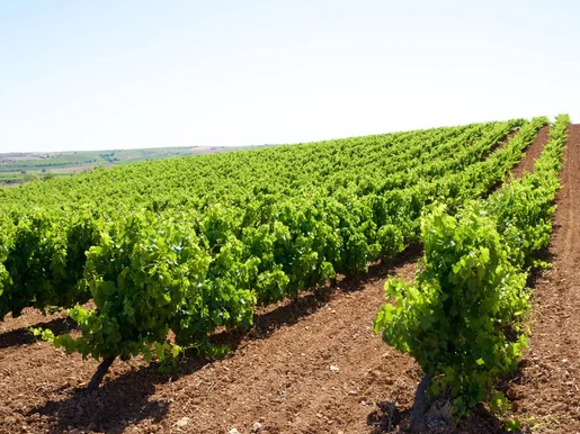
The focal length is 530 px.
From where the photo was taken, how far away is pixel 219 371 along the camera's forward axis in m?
7.96

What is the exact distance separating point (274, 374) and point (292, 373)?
264 millimetres

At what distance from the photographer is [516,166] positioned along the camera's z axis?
3475cm

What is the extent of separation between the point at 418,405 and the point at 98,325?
4179mm

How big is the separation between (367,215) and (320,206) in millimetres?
1733

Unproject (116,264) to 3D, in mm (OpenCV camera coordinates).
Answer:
(-2410, 666, 7402)

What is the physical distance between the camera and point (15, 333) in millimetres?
10717

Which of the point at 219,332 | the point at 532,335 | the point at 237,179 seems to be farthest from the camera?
the point at 237,179

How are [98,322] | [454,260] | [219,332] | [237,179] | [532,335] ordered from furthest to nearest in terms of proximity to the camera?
[237,179] > [219,332] > [532,335] > [98,322] > [454,260]

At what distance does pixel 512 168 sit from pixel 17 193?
144 ft

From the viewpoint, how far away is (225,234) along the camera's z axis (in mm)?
10140

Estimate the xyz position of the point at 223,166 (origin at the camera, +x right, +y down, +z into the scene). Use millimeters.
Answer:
(-6259, -4728, 49973)

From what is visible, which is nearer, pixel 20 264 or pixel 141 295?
pixel 141 295

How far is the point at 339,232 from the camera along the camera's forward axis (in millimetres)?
13070

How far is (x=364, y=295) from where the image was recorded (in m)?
11.8

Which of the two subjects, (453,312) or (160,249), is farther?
(160,249)

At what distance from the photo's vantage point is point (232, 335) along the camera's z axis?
9.57 m

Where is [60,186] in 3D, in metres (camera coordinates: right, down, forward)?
(-22.36, -3.01, 52.03)

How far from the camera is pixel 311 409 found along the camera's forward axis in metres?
6.63

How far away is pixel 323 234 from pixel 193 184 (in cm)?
3003

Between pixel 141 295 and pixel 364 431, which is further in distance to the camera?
pixel 141 295

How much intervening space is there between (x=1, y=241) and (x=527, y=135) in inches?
1809

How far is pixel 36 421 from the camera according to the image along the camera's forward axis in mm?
6499
